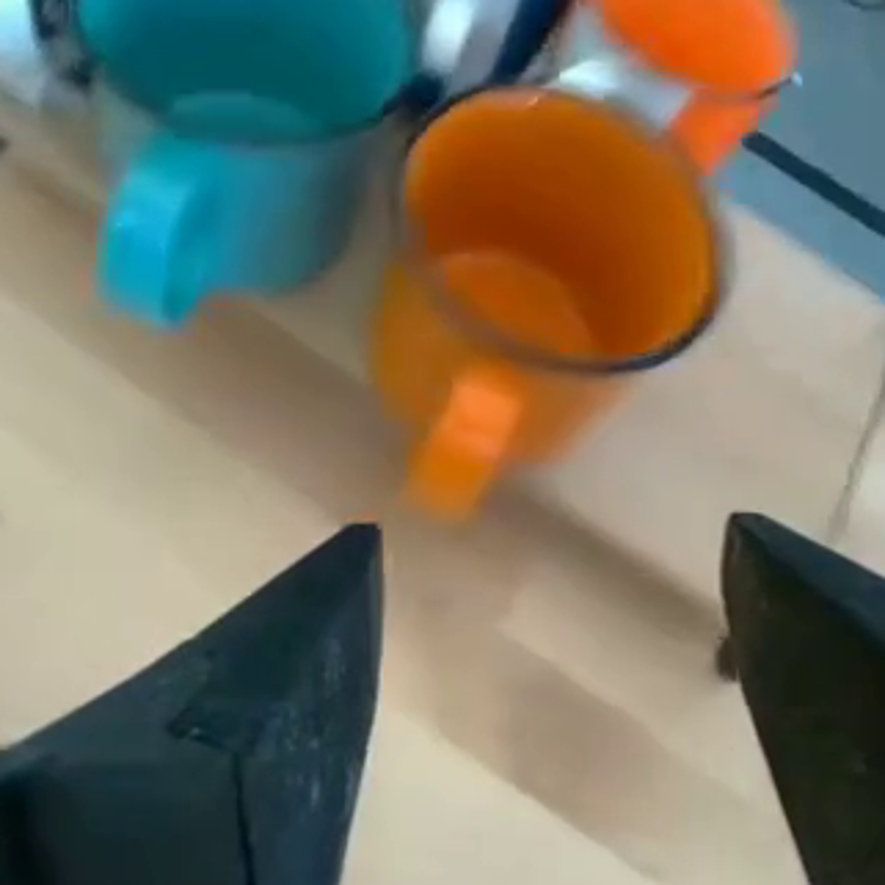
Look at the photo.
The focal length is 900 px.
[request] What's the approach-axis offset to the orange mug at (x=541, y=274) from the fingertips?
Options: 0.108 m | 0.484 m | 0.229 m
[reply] 0.229 m
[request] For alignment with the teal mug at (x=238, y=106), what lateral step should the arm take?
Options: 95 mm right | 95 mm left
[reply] 95 mm left
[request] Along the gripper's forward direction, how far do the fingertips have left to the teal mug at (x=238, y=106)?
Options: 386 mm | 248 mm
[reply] 248 mm
